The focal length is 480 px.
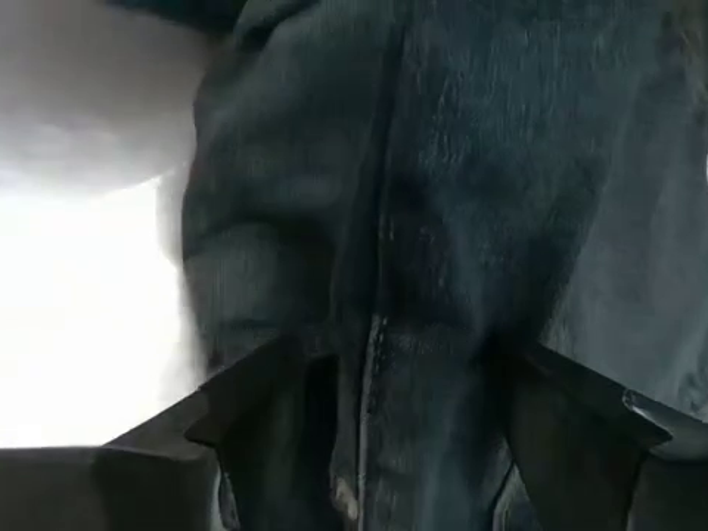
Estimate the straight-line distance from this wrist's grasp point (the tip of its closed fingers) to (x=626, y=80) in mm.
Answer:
84

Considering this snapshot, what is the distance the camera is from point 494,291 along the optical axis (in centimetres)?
10.6

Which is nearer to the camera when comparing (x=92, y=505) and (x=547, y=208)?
(x=92, y=505)

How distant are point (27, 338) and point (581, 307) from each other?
154 millimetres

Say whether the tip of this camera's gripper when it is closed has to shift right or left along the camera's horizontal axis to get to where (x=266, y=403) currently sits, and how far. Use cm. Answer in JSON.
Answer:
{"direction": "left", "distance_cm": 2.3}

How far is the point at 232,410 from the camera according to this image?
0.067 metres

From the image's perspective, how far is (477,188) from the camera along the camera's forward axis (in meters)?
0.103

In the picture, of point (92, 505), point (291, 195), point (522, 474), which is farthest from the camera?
point (291, 195)

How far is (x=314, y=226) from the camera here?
0.389ft

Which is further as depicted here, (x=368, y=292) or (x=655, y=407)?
(x=368, y=292)

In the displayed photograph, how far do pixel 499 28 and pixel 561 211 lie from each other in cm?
4.2

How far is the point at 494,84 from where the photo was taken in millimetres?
101

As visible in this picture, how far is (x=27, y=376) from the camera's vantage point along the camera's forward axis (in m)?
0.134

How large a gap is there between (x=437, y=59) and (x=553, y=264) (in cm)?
5.2

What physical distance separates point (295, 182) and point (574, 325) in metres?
0.078

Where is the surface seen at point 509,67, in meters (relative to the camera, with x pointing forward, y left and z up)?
(0.102, -0.033, 0.042)

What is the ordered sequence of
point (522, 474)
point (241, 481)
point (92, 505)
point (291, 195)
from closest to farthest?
point (92, 505) < point (241, 481) < point (522, 474) < point (291, 195)

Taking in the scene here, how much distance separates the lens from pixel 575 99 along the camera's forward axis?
107mm

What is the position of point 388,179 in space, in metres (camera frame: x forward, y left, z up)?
(0.099, -0.007, 0.018)

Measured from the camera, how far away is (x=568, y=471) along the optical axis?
0.073 m

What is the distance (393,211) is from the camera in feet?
0.326

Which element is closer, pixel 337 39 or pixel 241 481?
pixel 241 481

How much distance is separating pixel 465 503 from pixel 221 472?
7.2 cm

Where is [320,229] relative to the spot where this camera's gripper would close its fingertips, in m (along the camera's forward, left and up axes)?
(0.008, 0.018, 0.029)

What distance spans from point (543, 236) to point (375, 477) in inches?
2.56

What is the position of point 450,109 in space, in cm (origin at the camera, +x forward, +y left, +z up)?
(10.0, -2.0, 3.2)

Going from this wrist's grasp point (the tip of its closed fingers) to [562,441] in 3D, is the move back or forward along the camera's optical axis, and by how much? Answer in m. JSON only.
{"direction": "back", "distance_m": 0.035}
